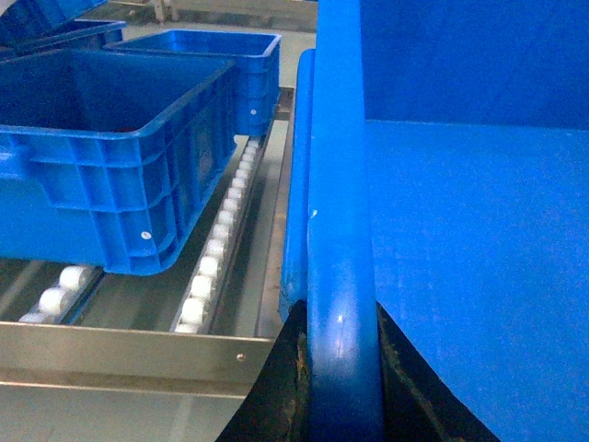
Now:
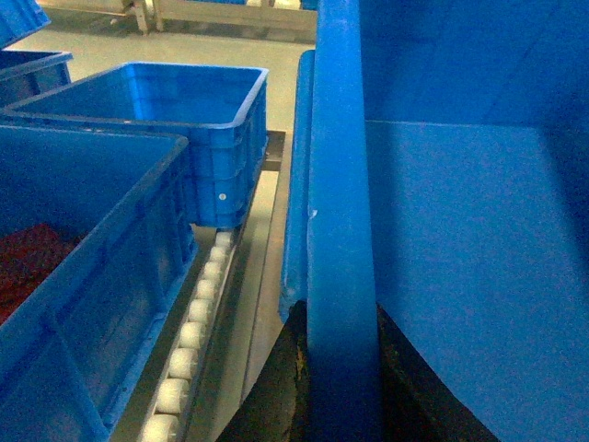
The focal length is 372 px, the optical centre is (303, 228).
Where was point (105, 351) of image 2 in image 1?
[199, 161]
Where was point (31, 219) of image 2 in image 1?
[119, 125]
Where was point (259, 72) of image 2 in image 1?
[273, 37]
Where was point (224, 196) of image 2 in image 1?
[254, 111]
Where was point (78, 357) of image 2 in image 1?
[192, 149]
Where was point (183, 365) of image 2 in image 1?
[236, 195]
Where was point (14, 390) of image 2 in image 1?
[178, 135]
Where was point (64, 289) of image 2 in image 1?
[191, 102]
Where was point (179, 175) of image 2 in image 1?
[229, 84]
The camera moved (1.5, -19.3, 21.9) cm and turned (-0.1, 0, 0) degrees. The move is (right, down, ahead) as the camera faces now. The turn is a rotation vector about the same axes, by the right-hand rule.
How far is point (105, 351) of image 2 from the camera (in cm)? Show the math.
Match in image 1: (199, 161)
Lens distortion: small
Corrected for the turn = (199, 161) rotated by (0.1, 0, 0) degrees = (199, 160)
Shift in y = 160 - 351 = -191 px
Pixels from centre = 160 - 228 = -68 px
Depth = (focal length * move down - pixels from centre * move ahead) / shift = (372 * (-19.3) - (-68) * 21.9) / (-191) = (-7179.6 - (-1489.2)) / (-191) = -5690.4 / (-191) = 29.8 cm
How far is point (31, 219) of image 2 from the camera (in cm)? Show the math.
Match in image 1: (119, 125)
Lens distortion: small
Corrected for the turn = (119, 125) rotated by (0.1, 0, 0) degrees = (119, 124)
Shift in y = 124 - 219 = -95 px
Pixels from centre = 124 - 228 = -104 px
Depth = (focal length * move down - pixels from centre * move ahead) / shift = (372 * (-19.3) - (-104) * 21.9) / (-95) = (-7179.6 - (-2277.6)) / (-95) = -4902 / (-95) = 51.6 cm
